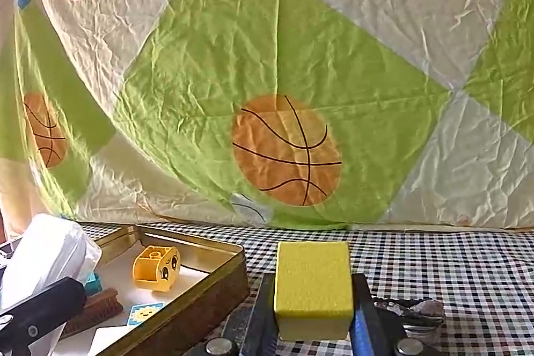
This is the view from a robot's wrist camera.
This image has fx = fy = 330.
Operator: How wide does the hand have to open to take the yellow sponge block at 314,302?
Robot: I'd estimate 2.4 cm.
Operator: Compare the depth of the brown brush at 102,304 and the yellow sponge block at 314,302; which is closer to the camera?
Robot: Closer: the yellow sponge block
